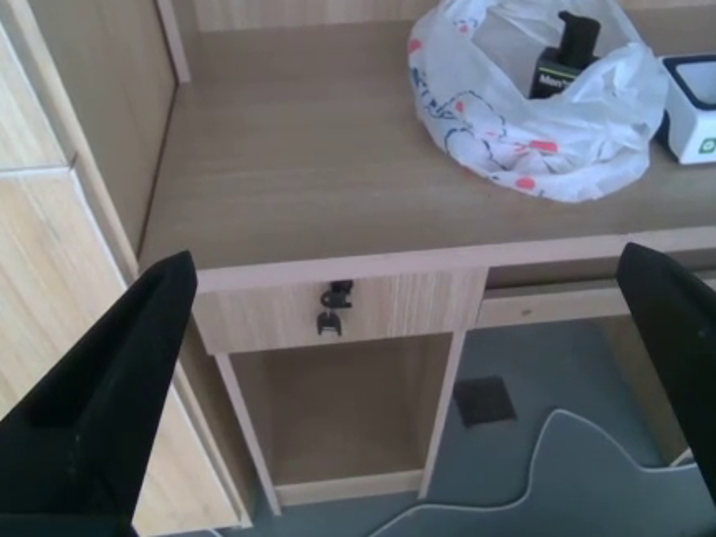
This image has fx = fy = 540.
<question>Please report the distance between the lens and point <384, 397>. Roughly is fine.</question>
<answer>Approx. 103 cm.</answer>
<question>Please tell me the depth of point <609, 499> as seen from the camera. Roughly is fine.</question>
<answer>Approx. 102 cm.</answer>
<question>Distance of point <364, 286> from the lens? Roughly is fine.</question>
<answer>Approx. 52 cm.</answer>
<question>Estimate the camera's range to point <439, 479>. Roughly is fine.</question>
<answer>Approx. 105 cm.</answer>
